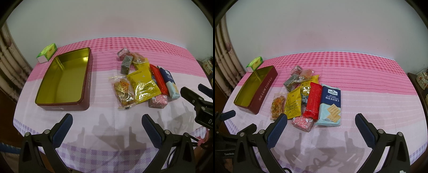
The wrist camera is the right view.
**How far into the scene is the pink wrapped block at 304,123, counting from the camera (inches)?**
6.8 in

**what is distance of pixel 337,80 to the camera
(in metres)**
0.282 m

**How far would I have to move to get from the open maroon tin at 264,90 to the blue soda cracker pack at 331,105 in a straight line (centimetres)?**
26.1 cm

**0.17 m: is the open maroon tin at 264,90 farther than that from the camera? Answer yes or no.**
yes

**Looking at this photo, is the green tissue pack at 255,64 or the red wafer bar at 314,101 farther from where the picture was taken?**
the green tissue pack

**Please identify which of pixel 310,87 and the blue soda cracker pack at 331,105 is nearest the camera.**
the blue soda cracker pack at 331,105

